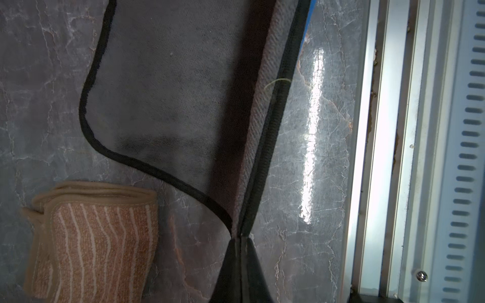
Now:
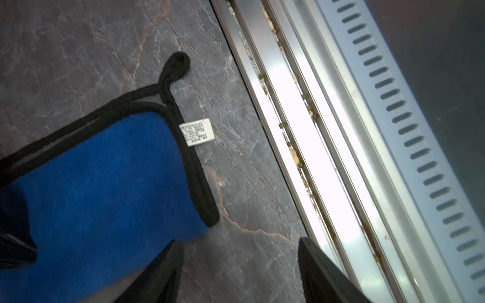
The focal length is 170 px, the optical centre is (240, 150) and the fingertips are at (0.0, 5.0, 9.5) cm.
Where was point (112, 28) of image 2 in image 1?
out of view
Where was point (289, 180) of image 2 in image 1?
[362, 67]
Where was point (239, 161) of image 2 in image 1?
[329, 29]
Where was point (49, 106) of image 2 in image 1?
out of view
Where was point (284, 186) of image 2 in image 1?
[356, 68]
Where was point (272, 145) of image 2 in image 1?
[364, 31]
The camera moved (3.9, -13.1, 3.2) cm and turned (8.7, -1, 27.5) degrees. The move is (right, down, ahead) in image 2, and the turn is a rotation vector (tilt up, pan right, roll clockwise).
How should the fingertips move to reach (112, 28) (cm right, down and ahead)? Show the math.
In image 1: out of view, so can't triangulate
Depth ≈ 18.3 cm
Right of the camera ≈ -13.8 cm
Down from the camera ≈ -12.3 cm
Offset = (right, down, depth) − fingertips = (-13.8, -12.3, 18.3) − (0.0, 5.0, 9.5) = (-13.8, -17.3, 8.8) cm
Between the fingers? no
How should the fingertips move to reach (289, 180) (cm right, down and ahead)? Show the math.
In image 1: (362, 67)
Lens distortion: small
With the camera's turn undone = (362, 67) rotated by (-8.7, 1, -27.5) degrees = (314, 52)
Shift in y = 52 − 180 = -128 px
Pixels from centre = 52 − 150 = -98 px
Depth = (focal length × move down − pixels from centre × move ahead) ÷ shift = (170 × (-13.1) − (-98) × 3.2) ÷ (-128) = (-2227 − (-313.6)) ÷ (-128) = -1913.4 ÷ (-128) = 14.9 cm
Right of the camera = (x − centre x) × depth ÷ focal length = (289 − 240) × 14.9 ÷ 170 = 4.3 cm
Down from the camera = (y − centre y) × depth ÷ focal length = (180 − 150) × 14.9 ÷ 170 = 2.6 cm
Offset = (right, down, depth) − fingertips = (4.3, 2.6, 14.9) − (0.0, 5.0, 9.5) = (4.3, -2.4, 5.4) cm
Between the fingers? no
